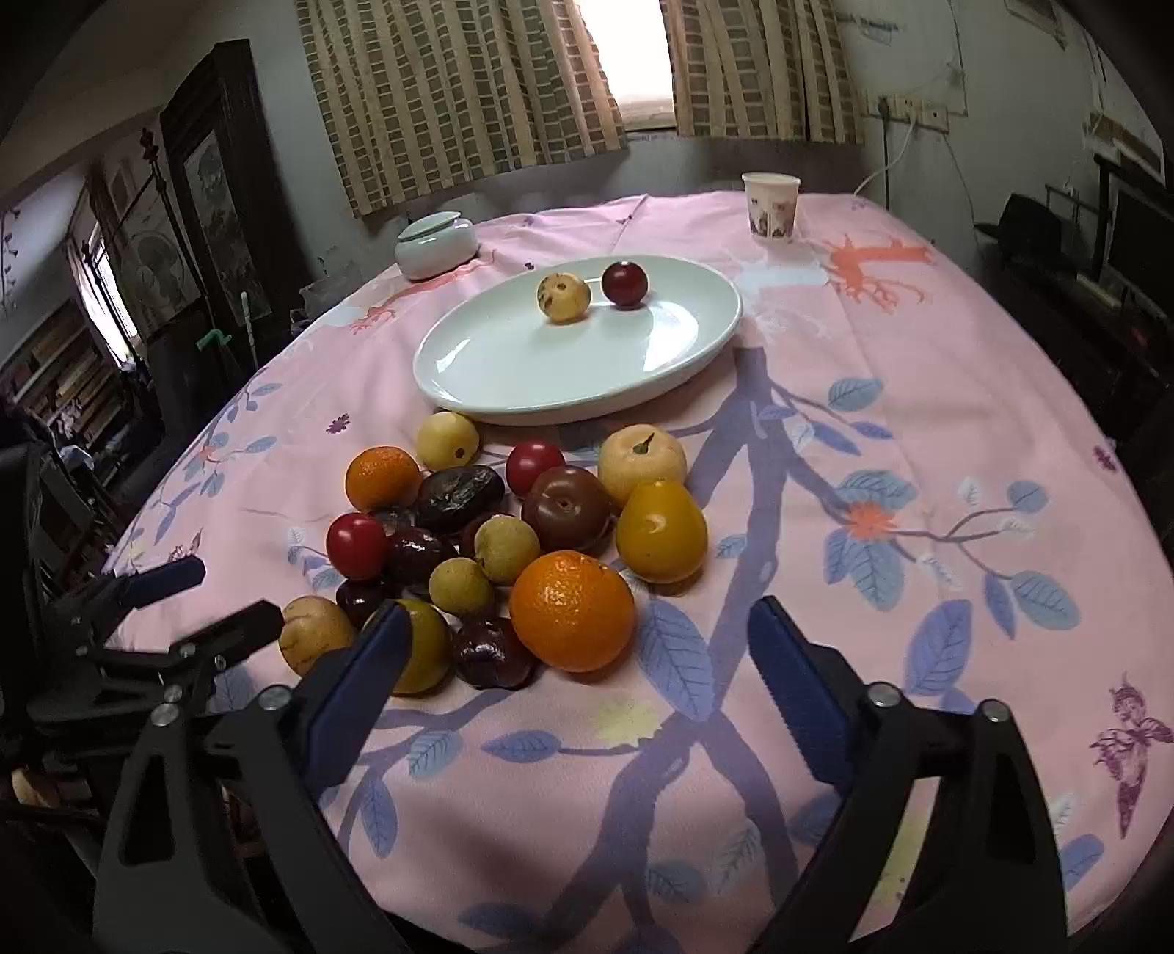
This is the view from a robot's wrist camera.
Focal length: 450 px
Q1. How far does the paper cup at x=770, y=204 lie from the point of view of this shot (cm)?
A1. 42.4

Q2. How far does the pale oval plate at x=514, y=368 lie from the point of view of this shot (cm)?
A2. 34.1

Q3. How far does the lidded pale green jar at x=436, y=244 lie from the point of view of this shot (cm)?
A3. 60.1

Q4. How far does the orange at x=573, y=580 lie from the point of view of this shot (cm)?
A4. 15.5

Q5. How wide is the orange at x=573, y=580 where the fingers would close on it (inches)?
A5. 1.9

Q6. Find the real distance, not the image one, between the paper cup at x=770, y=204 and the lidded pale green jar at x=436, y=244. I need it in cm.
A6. 47.8

